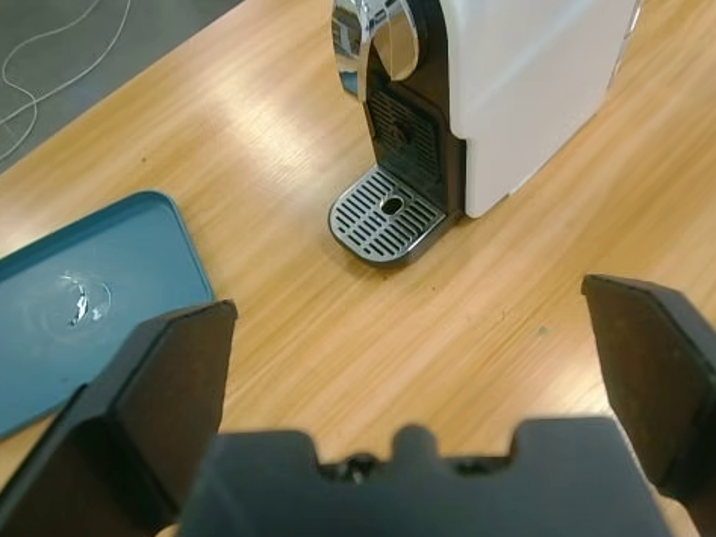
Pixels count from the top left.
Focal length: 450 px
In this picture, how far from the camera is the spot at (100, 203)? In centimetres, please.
Approx. 48.1 centimetres
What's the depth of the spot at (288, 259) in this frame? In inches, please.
Approx. 16.1 inches
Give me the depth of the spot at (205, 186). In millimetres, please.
Approx. 468 millimetres
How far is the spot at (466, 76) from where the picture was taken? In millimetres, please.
Approx. 258 millimetres
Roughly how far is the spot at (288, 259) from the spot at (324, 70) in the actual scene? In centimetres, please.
Approx. 23.0 centimetres
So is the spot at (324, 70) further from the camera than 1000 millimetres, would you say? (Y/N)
N
